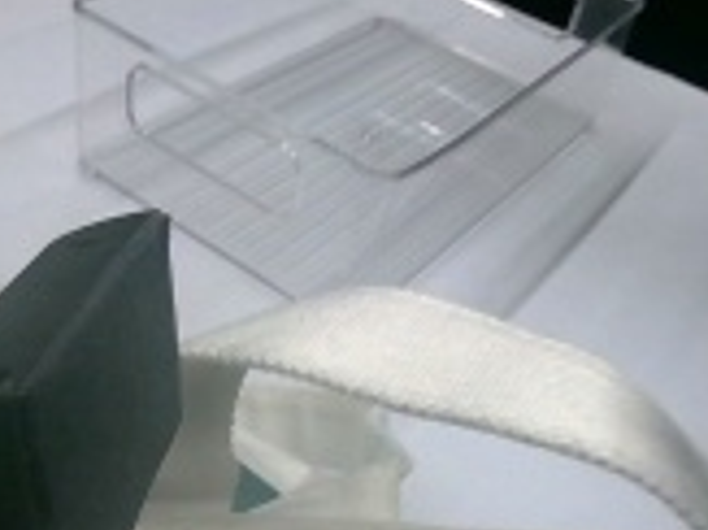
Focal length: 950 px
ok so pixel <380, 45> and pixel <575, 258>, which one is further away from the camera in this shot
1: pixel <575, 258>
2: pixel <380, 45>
2
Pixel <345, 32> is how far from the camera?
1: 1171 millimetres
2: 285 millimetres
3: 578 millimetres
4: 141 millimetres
3
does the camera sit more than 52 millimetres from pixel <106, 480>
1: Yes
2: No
1
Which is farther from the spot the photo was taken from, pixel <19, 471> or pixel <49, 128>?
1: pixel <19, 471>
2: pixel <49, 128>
2
